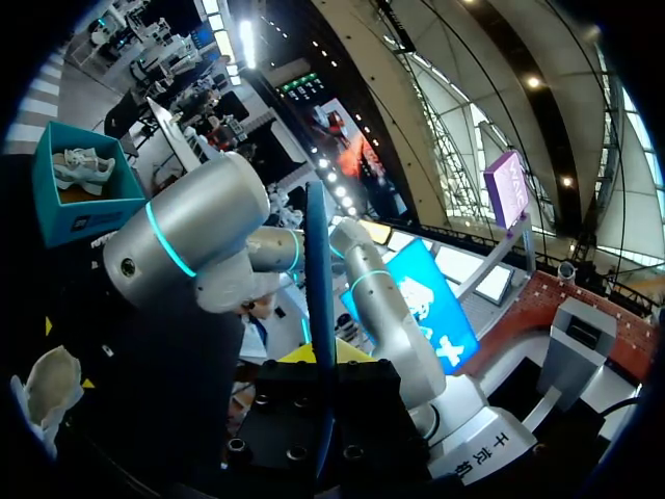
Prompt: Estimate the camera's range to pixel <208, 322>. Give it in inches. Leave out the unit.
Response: 27.8

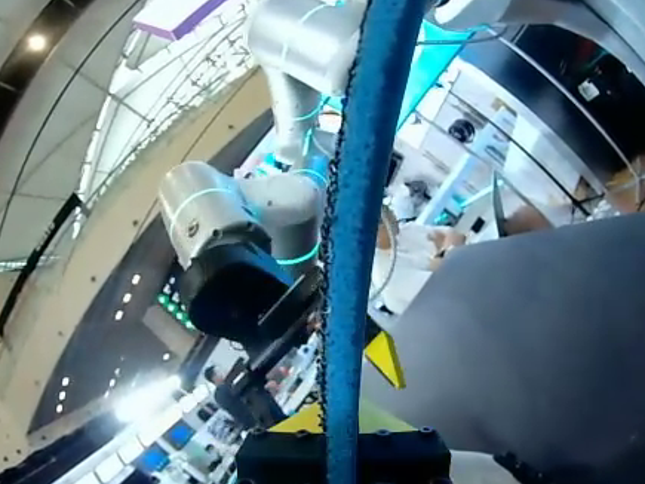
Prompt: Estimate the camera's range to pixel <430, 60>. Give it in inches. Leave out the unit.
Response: 48.1

